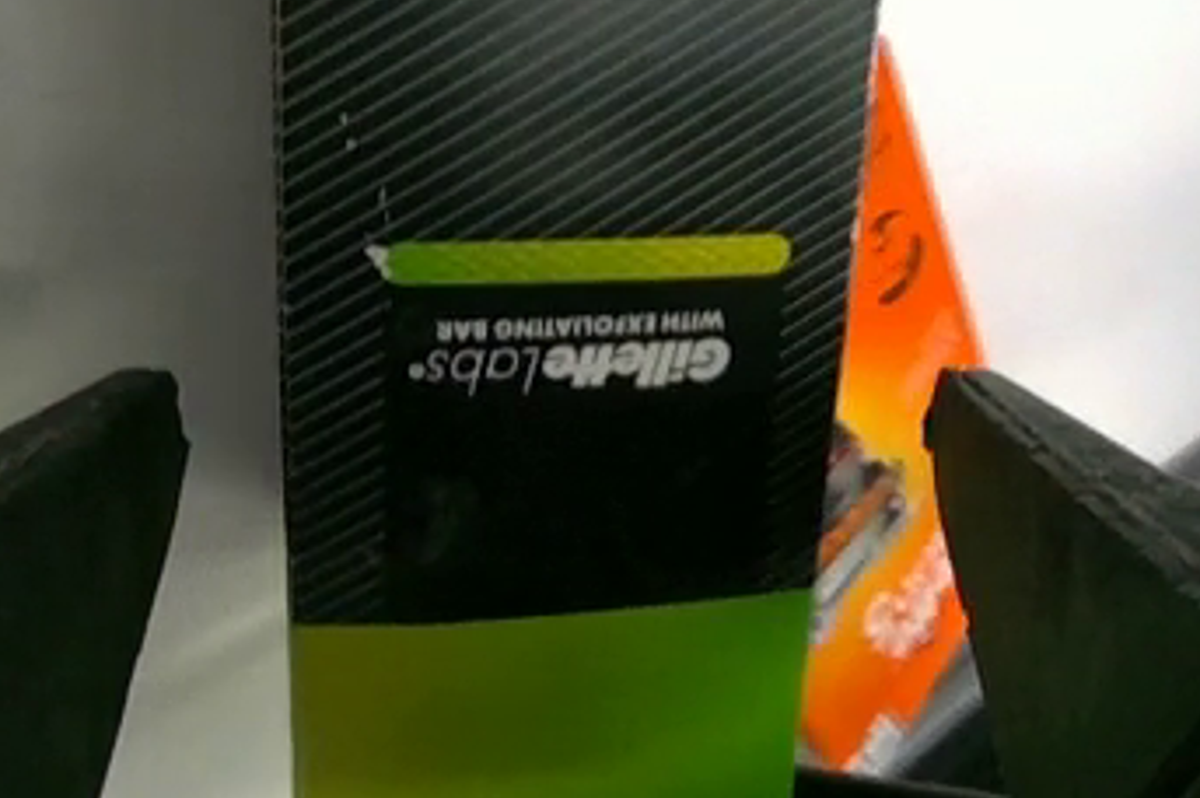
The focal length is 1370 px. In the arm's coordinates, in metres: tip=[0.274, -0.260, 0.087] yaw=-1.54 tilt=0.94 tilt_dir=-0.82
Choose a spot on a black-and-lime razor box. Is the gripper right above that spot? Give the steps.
Black-and-lime razor box: at (565, 260)
Where the gripper would land: (554, 392)
Error right in the image: about -0.011 m
Error up in the image: about 0.021 m
Image right, in the arm's axes = (cos(yaw), sin(yaw)) = (cos(-1.54), sin(-1.54)) = (0.031, -1.000)
Image up, in the arm's axes = (-sin(yaw), cos(yaw)) = (1.000, 0.031)
Move = error right * image right + error up * image up = -0.011 * (0.031, -1.000) + 0.021 * (1.000, 0.031) = (0.021, 0.012) m
New position = tip + move = (0.274, -0.260) + (0.021, 0.012) = (0.295, -0.248) m
Length of the move = sqrt(0.021^2 + 0.012^2) = 0.024 m
Lined up (within 0.02 m)? 0.024 >= 0.02, so no
